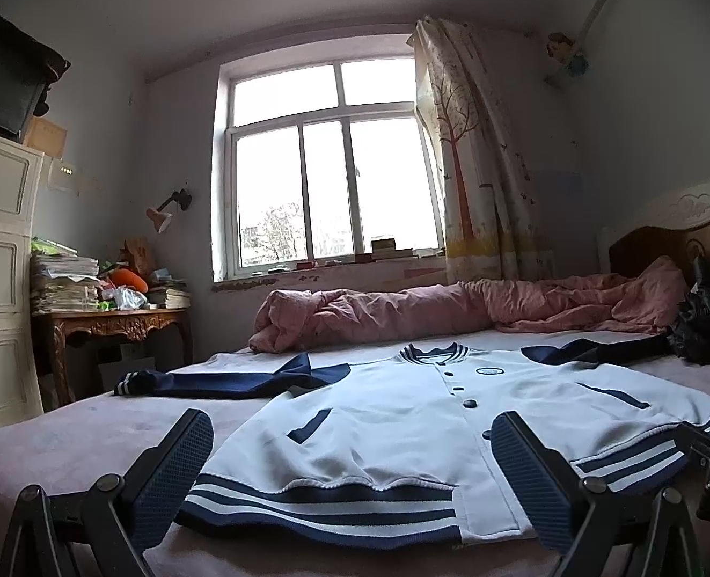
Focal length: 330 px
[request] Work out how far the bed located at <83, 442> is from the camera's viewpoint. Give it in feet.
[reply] 1.0
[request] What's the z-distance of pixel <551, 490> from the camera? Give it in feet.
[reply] 0.2
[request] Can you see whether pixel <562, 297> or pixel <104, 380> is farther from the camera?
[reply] pixel <104, 380>
